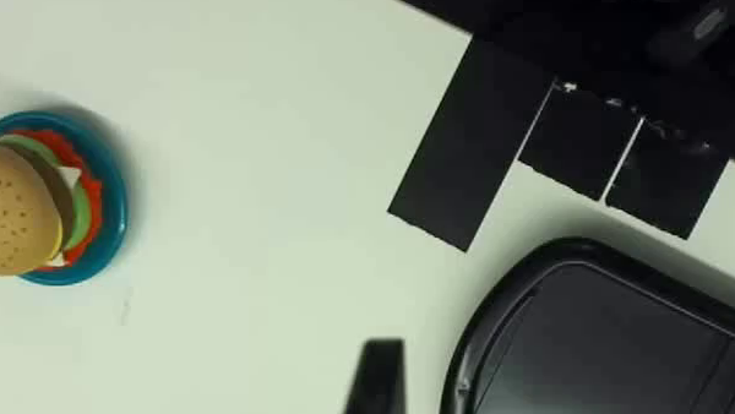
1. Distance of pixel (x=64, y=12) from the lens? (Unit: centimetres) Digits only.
53.4
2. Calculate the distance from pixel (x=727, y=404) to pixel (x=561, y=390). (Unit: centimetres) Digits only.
9.2
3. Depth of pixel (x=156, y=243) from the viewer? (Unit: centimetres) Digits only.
54.0
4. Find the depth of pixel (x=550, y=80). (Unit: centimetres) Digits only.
48.3
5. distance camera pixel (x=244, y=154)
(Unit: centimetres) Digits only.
52.3
